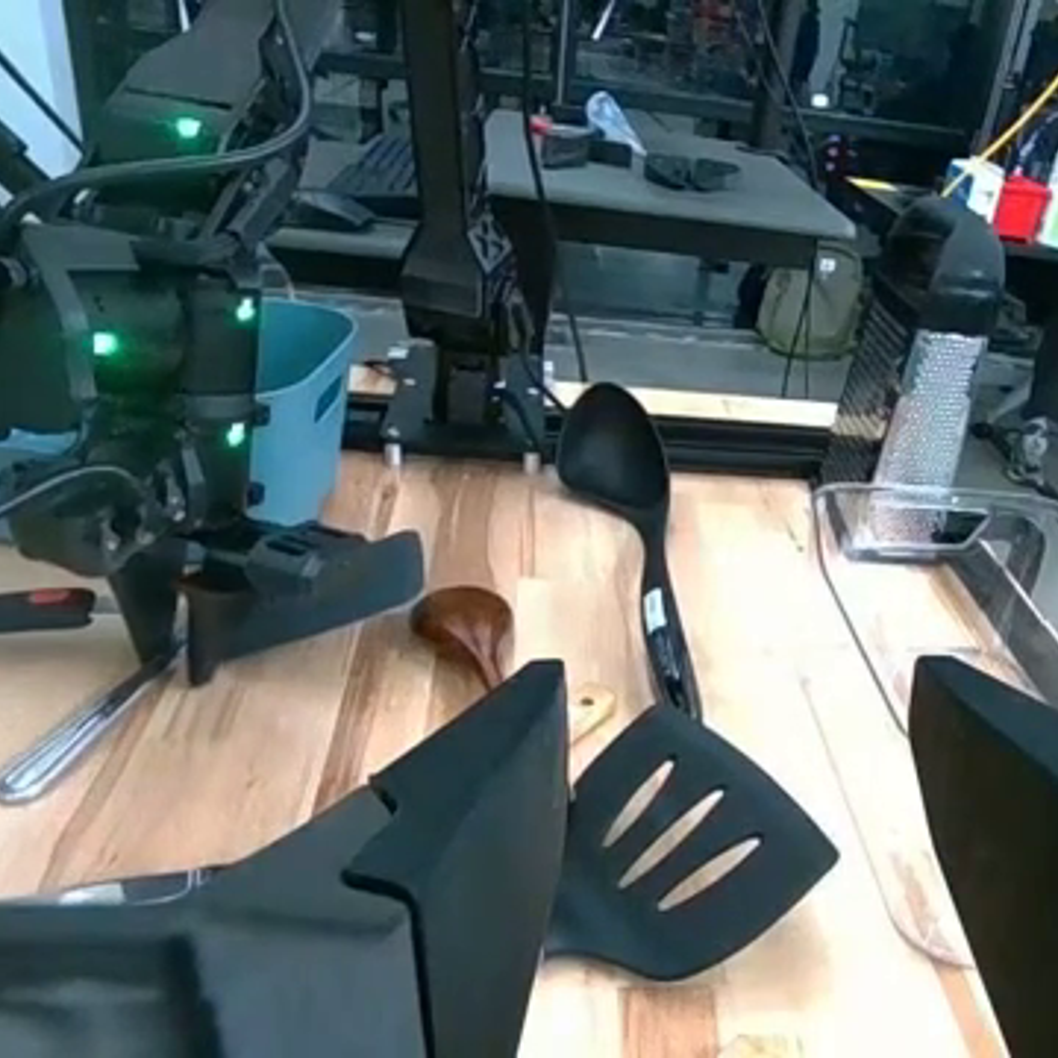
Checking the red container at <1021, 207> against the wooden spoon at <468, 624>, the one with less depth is the wooden spoon.
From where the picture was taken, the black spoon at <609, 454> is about 72 cm away.
